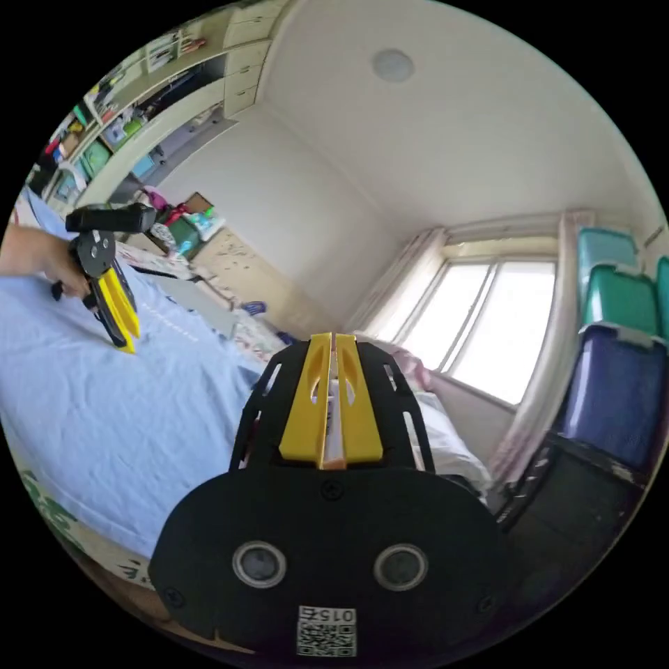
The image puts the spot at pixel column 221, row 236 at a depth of 7.4ft.
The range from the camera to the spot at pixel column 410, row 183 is 8.1ft.
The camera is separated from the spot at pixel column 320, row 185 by 9.1ft.
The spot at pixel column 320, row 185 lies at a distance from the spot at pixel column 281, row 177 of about 2.2ft.
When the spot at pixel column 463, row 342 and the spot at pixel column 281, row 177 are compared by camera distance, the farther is the spot at pixel column 281, row 177.
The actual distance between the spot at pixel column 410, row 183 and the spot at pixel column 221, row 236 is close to 9.9ft.
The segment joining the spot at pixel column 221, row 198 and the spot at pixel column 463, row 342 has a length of 12.3ft.
